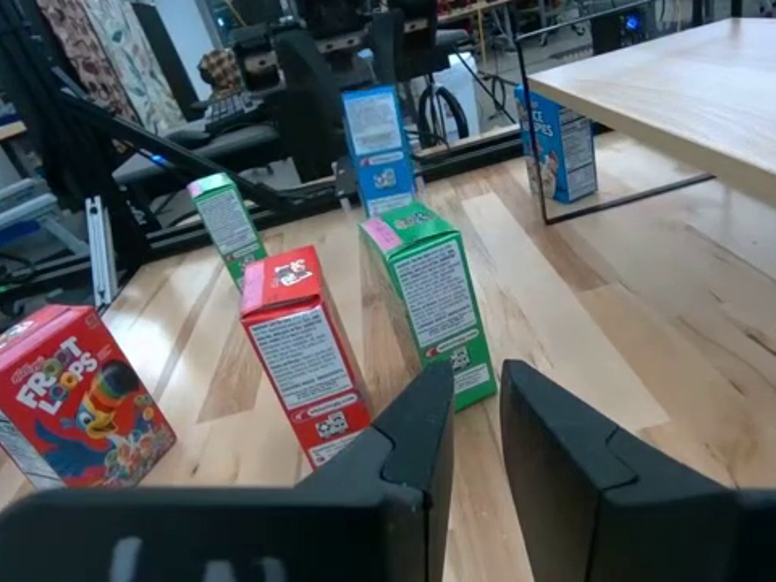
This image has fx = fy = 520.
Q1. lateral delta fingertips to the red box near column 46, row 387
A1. 23.3 cm left.

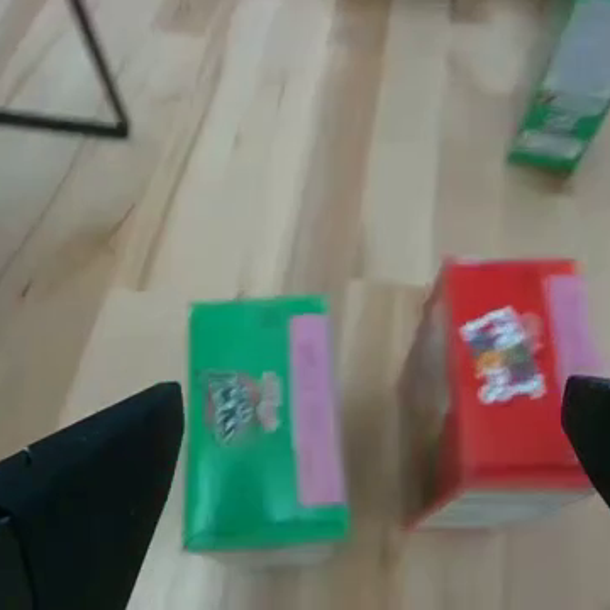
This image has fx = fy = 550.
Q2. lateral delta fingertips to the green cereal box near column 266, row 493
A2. 2.5 cm left.

